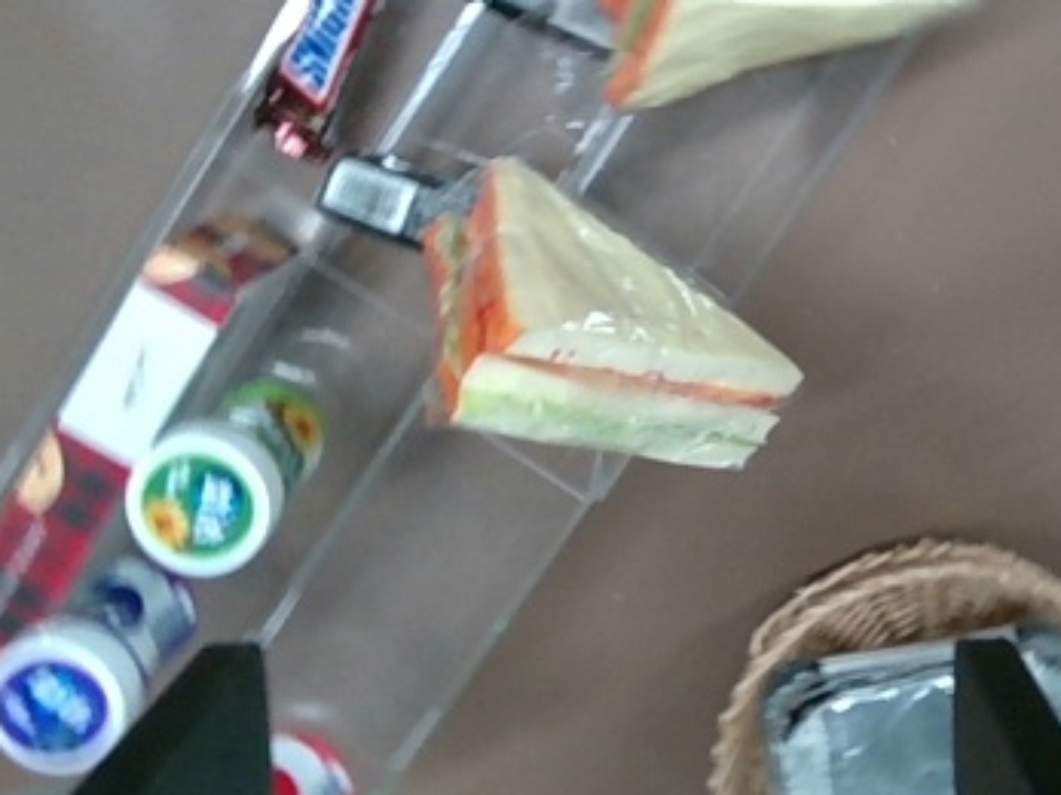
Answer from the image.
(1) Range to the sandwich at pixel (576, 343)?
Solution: 359 mm
